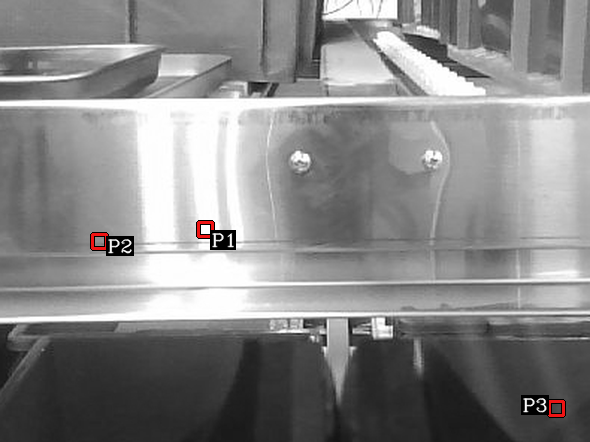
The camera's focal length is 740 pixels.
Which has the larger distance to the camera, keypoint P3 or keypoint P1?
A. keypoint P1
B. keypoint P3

B.

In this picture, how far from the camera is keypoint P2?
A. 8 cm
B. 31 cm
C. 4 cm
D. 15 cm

B.

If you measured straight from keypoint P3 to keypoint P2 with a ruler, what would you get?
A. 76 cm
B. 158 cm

A.

